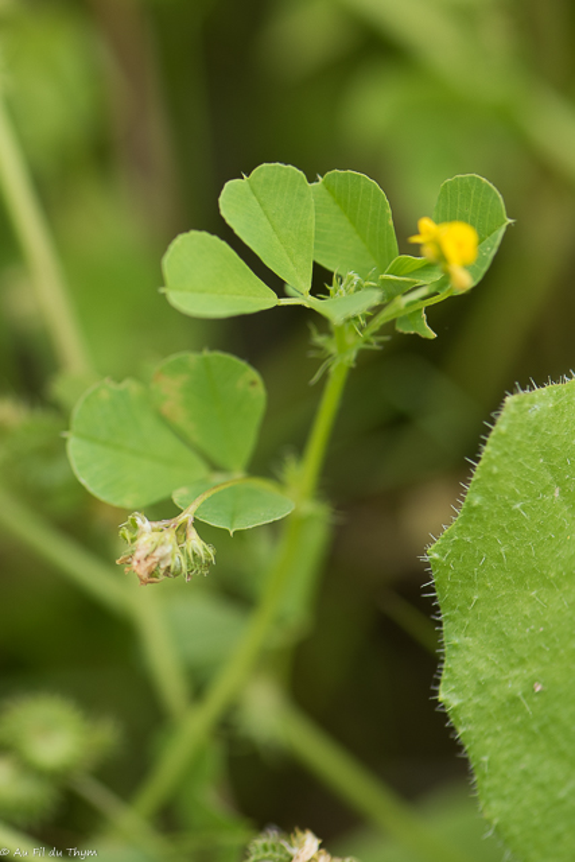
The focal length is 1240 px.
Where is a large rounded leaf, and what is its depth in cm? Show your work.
Position in the image: (127, 447)
Edges: (78, 402), (171, 490)
Size in pixels = sqrt((171 - 78)**2 + (490 - 402)**2) = 128 px
Actual size ~ 1.1 cm
Distance from the camera = focal length * actual size / size in pixels = 1240 * 1.1 / 128 = 10.7 cm
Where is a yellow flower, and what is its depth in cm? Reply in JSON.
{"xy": [449, 248], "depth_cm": 8.5}
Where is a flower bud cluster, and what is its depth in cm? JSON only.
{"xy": [164, 548], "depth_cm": 8.7}
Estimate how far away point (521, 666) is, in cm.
9.3
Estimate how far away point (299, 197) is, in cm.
9.3
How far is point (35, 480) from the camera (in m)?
0.121
